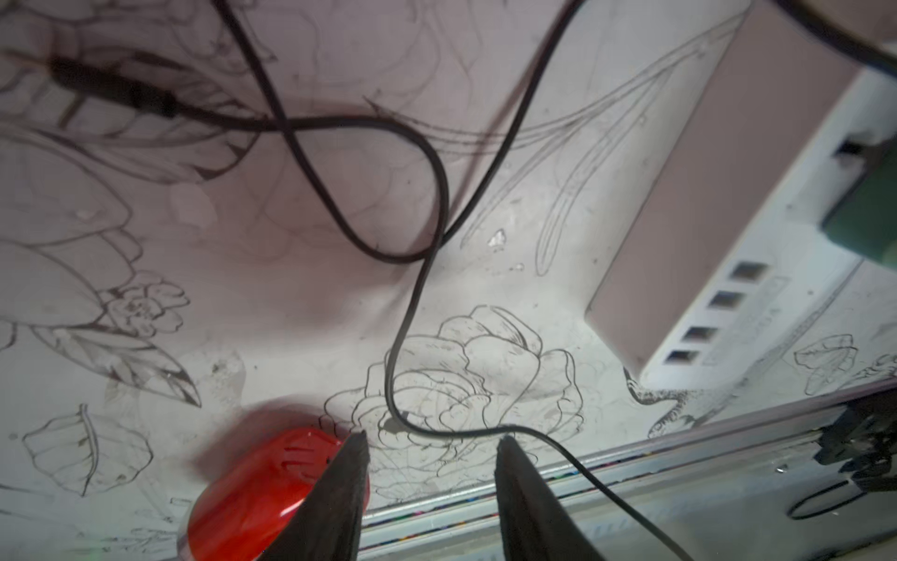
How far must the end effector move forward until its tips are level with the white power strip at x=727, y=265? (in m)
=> Approximately 0.016 metres.
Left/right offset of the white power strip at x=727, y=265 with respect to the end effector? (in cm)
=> 8.1 centimetres right, approximately.
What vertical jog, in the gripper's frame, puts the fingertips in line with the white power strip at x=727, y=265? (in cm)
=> Move 5.1 centimetres up.
